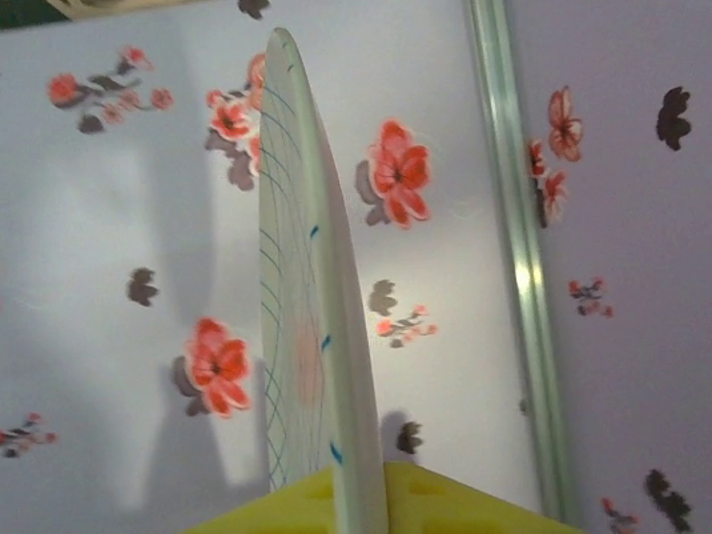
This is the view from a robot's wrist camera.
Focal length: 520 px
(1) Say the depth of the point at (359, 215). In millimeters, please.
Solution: 587 mm
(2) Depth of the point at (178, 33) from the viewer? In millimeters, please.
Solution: 544 mm
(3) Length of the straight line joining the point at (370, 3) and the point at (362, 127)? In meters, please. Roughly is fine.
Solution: 0.13 m
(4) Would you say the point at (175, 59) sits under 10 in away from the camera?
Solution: Nope
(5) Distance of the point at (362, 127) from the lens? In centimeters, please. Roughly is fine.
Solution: 58 cm
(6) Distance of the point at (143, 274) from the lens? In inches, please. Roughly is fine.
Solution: 22 in
